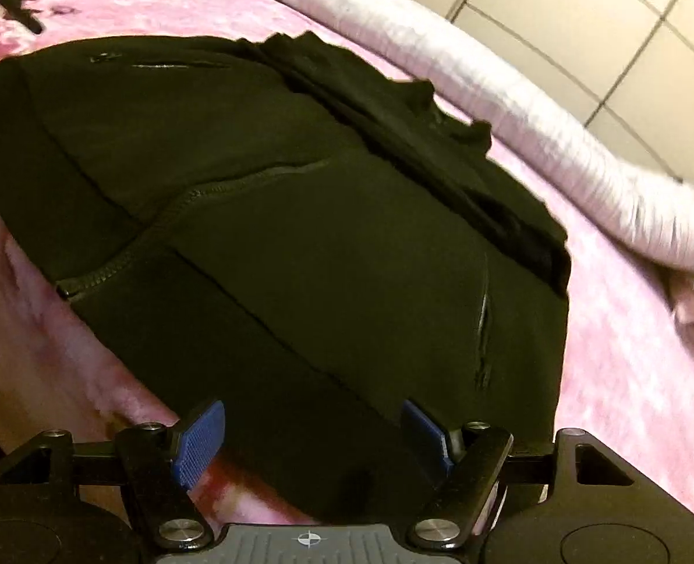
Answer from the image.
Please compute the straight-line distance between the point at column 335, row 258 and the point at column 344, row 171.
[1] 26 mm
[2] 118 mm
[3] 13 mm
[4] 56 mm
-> 2
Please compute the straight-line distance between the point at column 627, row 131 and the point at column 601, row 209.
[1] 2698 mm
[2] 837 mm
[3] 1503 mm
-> 3
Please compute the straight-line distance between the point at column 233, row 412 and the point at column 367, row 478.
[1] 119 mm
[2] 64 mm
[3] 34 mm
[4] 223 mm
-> 2
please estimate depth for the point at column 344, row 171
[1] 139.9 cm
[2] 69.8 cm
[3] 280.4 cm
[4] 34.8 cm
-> 4
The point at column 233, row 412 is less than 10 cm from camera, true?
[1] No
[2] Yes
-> 1
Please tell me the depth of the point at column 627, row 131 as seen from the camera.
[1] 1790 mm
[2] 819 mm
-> 1
